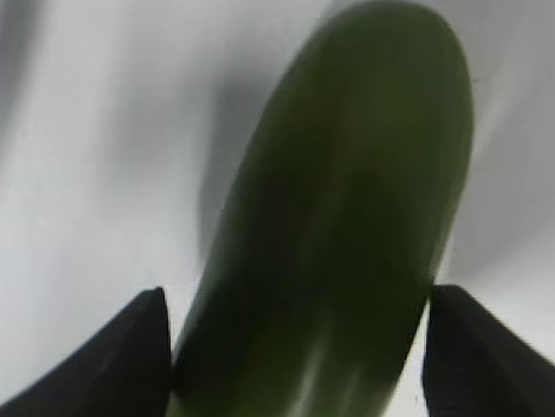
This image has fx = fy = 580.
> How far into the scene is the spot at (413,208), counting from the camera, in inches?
~4.4 in
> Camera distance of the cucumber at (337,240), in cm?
~10.7 cm
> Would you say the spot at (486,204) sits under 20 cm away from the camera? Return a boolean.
True
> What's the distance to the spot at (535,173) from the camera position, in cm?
~12.6 cm
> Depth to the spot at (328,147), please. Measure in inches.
~4.3 in
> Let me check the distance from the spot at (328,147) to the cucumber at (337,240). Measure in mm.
~18 mm
